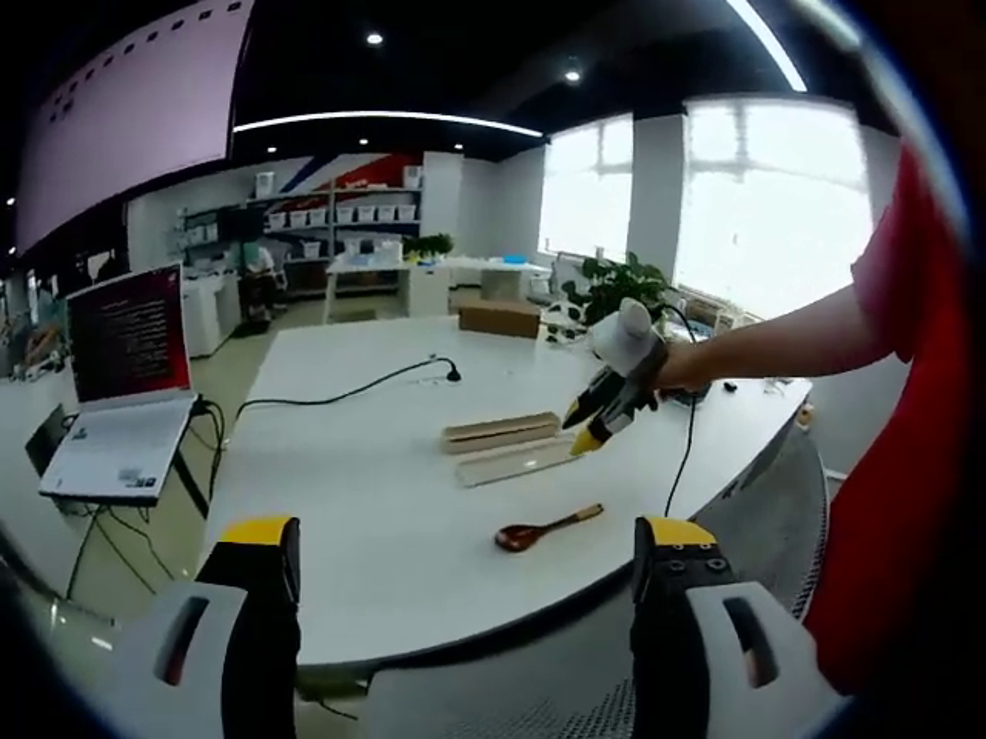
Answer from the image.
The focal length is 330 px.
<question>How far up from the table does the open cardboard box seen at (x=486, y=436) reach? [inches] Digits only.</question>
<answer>0.9</answer>
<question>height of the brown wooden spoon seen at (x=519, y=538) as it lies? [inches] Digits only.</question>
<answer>0.7</answer>
